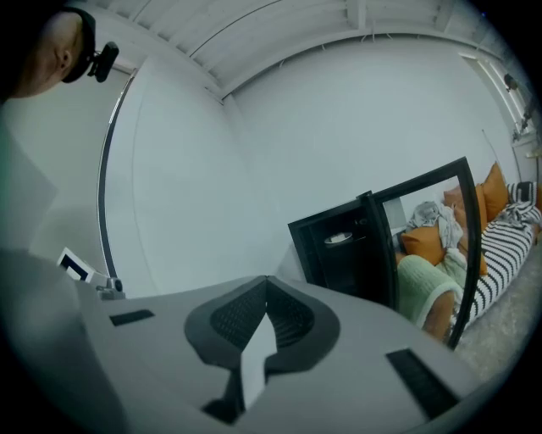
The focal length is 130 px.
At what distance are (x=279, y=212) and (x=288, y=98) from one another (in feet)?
3.52

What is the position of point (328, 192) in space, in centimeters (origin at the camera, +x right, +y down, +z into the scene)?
(42.5, -16.9, 89.5)

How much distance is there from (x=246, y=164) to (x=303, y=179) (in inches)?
21.91

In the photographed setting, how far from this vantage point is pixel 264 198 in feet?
3.57

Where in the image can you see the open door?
[432, 247]

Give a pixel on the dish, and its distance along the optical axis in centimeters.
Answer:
(339, 238), 59.2 centimeters

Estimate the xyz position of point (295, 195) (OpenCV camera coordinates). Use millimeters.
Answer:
(199, -161, 994)

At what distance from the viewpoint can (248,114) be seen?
1125 mm

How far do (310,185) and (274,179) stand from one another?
301 mm

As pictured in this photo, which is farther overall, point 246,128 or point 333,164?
point 246,128

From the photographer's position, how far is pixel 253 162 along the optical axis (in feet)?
3.68

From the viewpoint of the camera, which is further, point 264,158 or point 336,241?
point 264,158

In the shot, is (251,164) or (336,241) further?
(251,164)

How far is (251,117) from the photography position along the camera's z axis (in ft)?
3.64

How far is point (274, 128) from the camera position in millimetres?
1021

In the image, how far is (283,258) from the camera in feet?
3.46

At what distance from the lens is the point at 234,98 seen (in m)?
1.20

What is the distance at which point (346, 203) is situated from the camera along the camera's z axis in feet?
1.54

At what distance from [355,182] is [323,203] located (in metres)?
0.28
